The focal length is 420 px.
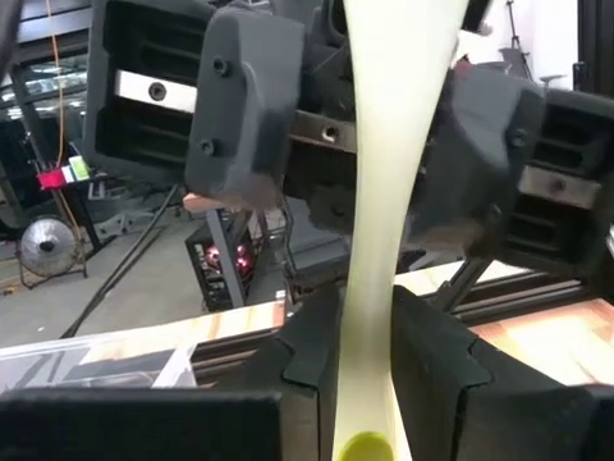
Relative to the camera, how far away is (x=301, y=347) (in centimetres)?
7.1

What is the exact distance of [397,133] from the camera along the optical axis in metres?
0.092

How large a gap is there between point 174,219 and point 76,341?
4385 millimetres

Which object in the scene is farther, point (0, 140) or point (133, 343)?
point (0, 140)

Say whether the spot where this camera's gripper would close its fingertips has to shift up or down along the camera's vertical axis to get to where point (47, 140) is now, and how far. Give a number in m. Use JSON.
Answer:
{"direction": "up", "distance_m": 0.912}

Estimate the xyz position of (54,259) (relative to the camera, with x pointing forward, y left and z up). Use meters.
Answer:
(3.352, 1.997, -0.229)

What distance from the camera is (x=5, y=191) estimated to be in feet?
14.615

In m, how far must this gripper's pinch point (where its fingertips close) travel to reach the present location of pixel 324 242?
0.398

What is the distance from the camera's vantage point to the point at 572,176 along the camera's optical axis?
0.127 m

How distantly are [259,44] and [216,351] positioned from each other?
51.7 cm

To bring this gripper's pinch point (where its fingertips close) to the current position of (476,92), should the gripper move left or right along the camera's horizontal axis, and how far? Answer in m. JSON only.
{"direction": "right", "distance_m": 0.029}

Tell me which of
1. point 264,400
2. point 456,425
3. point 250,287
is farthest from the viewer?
point 250,287

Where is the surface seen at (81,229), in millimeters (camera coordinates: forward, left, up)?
(3825, 2038, 5)

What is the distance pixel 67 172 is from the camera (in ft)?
11.753

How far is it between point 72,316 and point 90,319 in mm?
180

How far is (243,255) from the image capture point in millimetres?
2281

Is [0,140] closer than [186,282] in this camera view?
No

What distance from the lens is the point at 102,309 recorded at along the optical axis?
2.802 metres

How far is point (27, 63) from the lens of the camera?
404.9 centimetres

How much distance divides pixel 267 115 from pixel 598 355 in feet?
1.535

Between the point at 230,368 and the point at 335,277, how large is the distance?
0.180 m

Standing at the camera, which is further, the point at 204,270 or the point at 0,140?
the point at 0,140

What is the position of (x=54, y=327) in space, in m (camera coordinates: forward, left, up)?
(2.689, 1.606, -0.616)

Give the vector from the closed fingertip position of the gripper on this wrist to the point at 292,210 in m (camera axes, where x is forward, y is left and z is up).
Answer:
(0.412, 0.033, 0.045)

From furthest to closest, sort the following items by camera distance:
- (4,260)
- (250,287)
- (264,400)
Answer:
(4,260) → (250,287) → (264,400)

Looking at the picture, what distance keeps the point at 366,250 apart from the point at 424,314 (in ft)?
0.063

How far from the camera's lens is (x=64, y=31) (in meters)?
3.948
